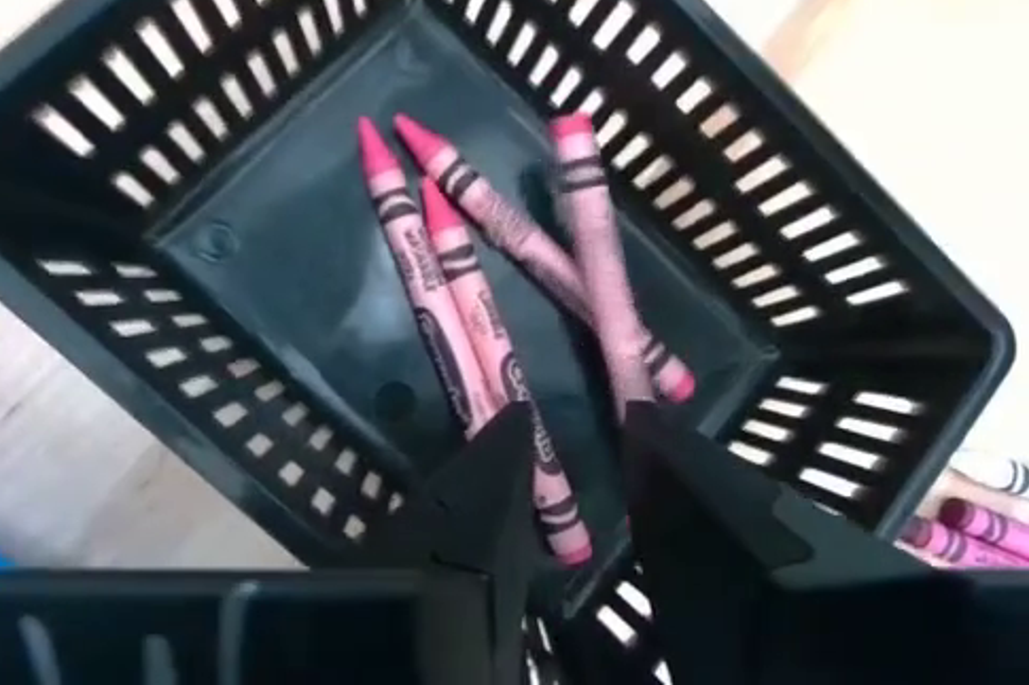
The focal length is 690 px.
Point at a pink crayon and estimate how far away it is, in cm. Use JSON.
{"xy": [450, 240], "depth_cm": 15.3}
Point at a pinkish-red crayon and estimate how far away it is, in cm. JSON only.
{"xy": [399, 217], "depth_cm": 15.2}
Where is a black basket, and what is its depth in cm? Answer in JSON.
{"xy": [126, 174], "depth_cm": 12.9}
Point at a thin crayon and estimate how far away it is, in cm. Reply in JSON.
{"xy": [964, 516], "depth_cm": 17.8}
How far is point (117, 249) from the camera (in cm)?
13.1
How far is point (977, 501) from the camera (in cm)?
18.6
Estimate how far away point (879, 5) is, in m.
0.19
